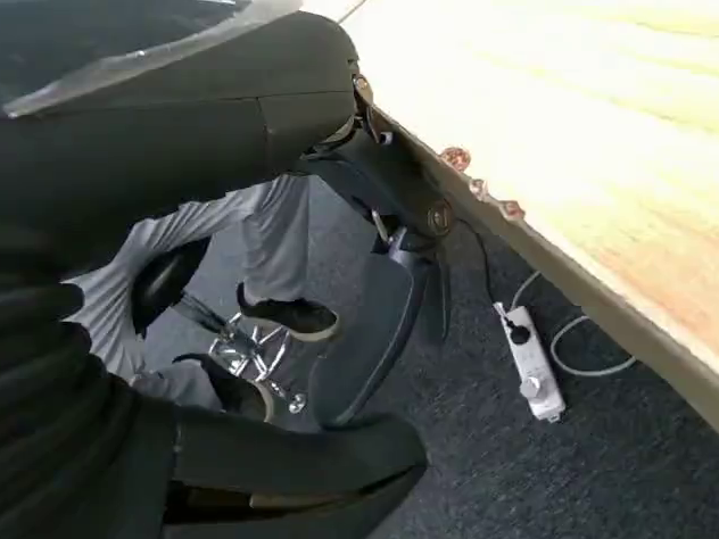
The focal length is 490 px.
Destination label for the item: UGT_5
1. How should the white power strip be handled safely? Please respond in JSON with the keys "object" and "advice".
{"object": "white power strip", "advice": "Grip it by its casing, keep it dry and avoid pulling on the cables."}
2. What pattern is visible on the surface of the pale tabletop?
Wood grain
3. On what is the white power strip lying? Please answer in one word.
Floor
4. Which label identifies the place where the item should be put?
UGT_5
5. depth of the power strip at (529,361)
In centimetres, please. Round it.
87
